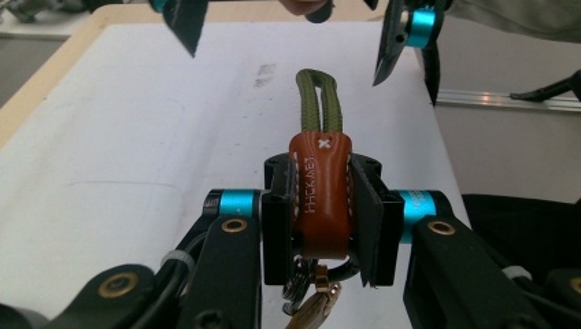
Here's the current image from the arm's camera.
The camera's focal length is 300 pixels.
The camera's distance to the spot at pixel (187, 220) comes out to 27.7 cm.
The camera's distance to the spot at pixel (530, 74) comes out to 127.8 cm.
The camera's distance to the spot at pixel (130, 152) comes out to 33.2 cm.
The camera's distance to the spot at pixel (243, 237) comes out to 6.5 cm.
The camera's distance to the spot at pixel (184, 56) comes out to 44.5 cm.
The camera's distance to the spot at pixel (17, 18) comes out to 195.3 cm.
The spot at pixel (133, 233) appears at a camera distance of 27.1 cm.
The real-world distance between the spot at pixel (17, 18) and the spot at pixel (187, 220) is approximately 259.3 cm.
